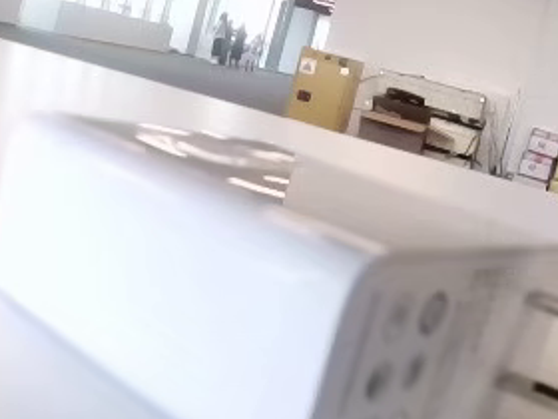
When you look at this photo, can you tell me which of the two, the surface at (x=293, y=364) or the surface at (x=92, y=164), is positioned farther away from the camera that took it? the surface at (x=92, y=164)
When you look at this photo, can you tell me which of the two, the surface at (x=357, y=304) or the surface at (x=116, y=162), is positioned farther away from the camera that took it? the surface at (x=116, y=162)
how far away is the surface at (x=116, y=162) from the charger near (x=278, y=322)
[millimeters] 31 millimetres
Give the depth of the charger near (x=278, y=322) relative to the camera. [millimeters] 80 millimetres
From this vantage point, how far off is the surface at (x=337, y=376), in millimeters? 78 millimetres
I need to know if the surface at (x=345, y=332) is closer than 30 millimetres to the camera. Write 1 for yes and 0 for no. 0
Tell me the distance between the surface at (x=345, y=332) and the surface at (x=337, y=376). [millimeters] 5 millimetres
